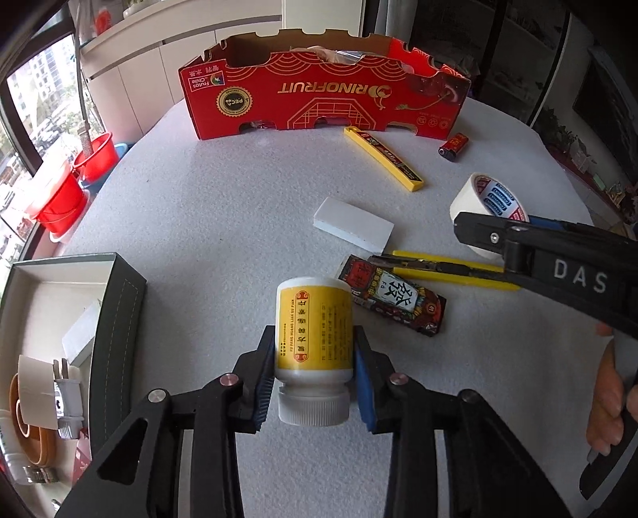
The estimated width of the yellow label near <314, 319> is 3.1 cm.
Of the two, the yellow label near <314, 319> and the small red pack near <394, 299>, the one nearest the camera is the yellow label.
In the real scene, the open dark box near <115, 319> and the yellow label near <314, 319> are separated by 11.1 cm, point to point.
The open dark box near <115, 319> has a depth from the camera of 10.1 cm.
